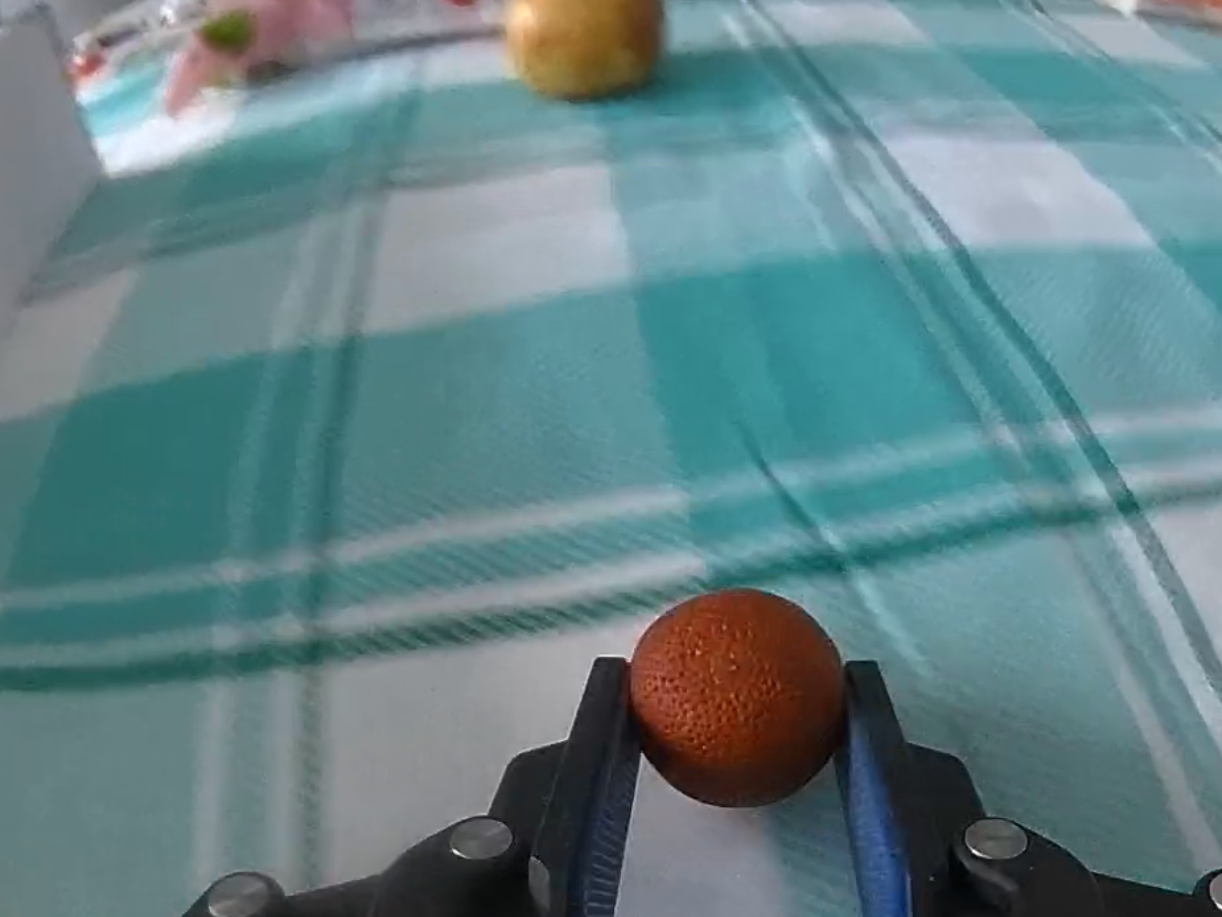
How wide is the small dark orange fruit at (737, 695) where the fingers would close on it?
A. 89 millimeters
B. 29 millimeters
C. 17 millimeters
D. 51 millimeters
B. 29 millimeters
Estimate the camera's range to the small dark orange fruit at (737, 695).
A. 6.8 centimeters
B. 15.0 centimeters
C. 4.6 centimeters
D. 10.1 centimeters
D. 10.1 centimeters
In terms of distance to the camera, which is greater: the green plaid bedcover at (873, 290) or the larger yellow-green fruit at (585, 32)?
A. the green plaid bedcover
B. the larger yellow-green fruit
B. the larger yellow-green fruit
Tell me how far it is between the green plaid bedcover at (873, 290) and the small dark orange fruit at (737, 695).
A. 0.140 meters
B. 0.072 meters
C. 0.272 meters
A. 0.140 meters
